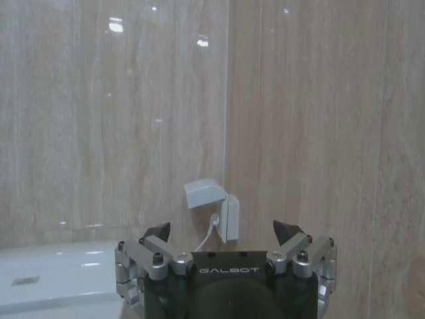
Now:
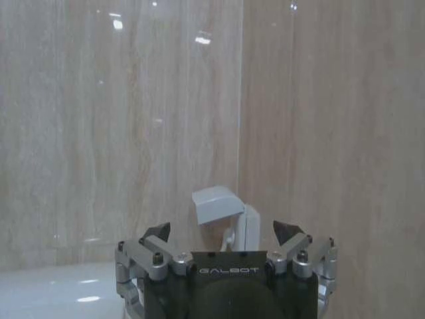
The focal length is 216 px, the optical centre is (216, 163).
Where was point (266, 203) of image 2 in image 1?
[246, 192]
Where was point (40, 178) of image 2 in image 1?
[59, 172]
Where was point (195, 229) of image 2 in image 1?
[187, 215]
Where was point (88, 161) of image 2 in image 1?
[98, 157]
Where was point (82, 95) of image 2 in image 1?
[93, 103]
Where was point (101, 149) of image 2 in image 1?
[109, 148]
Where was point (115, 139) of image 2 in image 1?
[121, 139]
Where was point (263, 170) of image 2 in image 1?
[244, 165]
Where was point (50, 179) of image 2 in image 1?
[67, 172]
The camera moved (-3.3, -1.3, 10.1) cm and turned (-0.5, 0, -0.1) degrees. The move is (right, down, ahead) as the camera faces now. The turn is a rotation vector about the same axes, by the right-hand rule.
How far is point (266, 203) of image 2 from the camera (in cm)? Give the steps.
Same point in image 1: (246, 192)
Lens distortion: small, but non-square pixels can throw off triangulation
Estimated depth ≈ 50.1 cm
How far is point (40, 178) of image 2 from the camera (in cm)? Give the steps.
Same point in image 1: (59, 172)
Lens distortion: small
With the camera's turn undone = (59, 172) rotated by (0.5, 0, 0.1) degrees = (59, 170)
Disparity in x = 59 - 40 = 19 px
Pixels from centre = 59 - 216 = -157 px
Depth = (focal length · move right - pixels from centre · move ahead) / disparity = (216 · (-3.3) - (-157) · 10.1) / 19 = (-712.8 - (-1585.7)) / 19 = 872.9 / 19 = 45.9 cm
